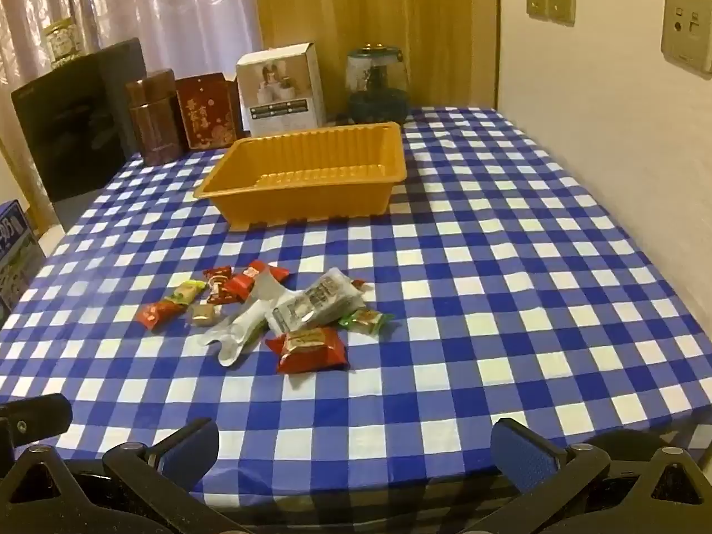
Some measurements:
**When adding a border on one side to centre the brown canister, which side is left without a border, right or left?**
right

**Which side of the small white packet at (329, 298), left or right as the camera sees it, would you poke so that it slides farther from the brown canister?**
left

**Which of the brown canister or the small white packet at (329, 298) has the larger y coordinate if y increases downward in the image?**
the small white packet

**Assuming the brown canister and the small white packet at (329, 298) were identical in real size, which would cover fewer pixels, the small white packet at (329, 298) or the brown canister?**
the brown canister

